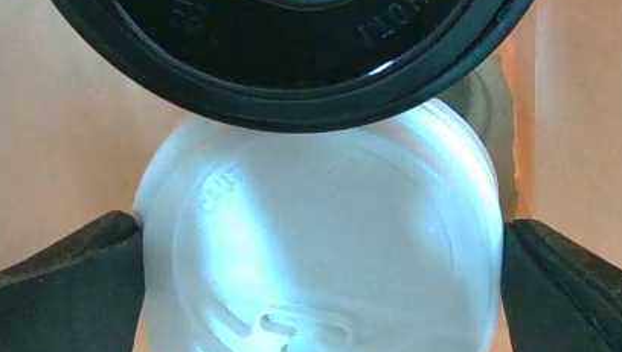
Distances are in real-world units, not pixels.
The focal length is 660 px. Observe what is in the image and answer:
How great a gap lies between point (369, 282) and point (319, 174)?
22 mm

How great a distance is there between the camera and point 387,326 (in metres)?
0.123

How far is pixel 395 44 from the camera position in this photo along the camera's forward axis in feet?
0.299

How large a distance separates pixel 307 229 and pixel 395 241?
16 mm

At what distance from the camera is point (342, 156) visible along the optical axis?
0.115 m

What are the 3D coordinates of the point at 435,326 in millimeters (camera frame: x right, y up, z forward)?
(23, -28, 122)

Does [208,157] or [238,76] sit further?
[208,157]

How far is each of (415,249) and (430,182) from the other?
0.042ft

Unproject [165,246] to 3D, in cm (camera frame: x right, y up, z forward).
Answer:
(-2.7, -1.3, 12.6)

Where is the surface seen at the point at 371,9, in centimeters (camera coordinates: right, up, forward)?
(0.8, 2.3, 8.9)

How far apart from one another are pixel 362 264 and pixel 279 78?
4.0cm

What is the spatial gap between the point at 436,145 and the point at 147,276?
0.058m

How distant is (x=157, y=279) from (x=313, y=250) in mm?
30

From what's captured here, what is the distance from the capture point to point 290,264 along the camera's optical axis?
121 millimetres

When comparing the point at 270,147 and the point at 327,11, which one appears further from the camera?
the point at 270,147

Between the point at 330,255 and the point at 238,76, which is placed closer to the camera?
the point at 238,76

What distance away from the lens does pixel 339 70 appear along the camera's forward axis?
94mm

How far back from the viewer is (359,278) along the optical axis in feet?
0.395

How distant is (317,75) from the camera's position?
0.095 meters

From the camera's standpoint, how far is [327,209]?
0.386ft

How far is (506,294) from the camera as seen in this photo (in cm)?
11.2
